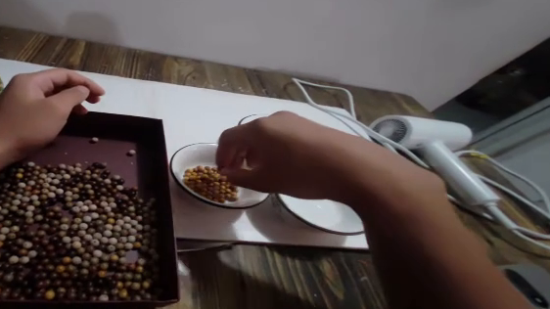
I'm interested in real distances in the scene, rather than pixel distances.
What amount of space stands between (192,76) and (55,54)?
255 millimetres

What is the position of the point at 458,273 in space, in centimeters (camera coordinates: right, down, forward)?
(9.8, 9.3, 23.8)

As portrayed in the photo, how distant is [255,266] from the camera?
32.3 centimetres

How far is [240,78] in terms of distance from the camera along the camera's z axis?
640 millimetres

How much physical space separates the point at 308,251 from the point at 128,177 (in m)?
0.223

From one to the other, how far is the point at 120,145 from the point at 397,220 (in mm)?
275

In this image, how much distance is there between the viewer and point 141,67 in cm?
52.2

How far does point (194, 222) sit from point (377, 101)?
0.602 m

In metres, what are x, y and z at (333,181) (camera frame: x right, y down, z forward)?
(0.034, 0.023, 0.234)

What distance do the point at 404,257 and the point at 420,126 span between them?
0.405 meters

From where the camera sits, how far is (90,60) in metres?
0.471

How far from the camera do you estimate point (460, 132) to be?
663 millimetres

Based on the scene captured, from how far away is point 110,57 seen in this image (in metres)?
0.505

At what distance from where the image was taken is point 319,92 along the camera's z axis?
733mm

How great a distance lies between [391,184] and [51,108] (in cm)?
24.6

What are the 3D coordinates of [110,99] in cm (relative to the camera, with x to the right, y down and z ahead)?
(-22.8, -11.0, 40.4)

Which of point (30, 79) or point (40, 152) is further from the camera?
point (40, 152)

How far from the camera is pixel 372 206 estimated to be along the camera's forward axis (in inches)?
9.26

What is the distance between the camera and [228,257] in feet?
1.034
